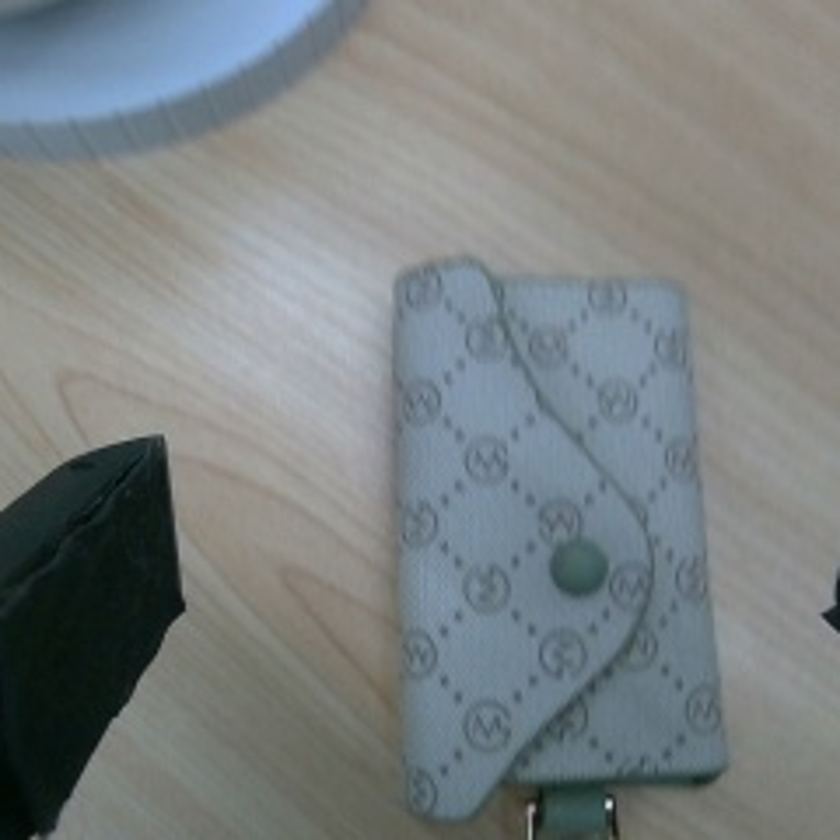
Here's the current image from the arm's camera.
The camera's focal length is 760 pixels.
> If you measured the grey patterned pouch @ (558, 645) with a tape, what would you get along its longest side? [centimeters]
10.2 centimeters
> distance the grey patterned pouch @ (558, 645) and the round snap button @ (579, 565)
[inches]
0.6 inches
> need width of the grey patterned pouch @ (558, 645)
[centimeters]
6.2 centimeters
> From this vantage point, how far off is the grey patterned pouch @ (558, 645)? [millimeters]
141 millimeters
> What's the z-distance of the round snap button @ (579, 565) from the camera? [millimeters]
144 millimeters
